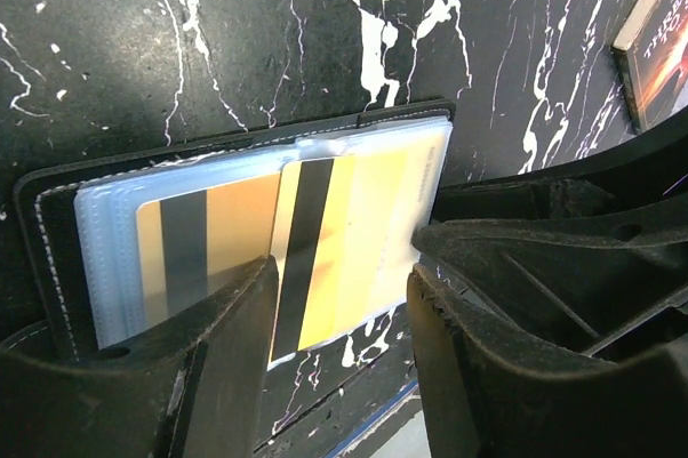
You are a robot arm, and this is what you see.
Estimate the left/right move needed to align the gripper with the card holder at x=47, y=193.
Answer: 6.5 cm left
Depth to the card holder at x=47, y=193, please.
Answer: 9.9 cm
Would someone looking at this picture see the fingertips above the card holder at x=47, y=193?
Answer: no
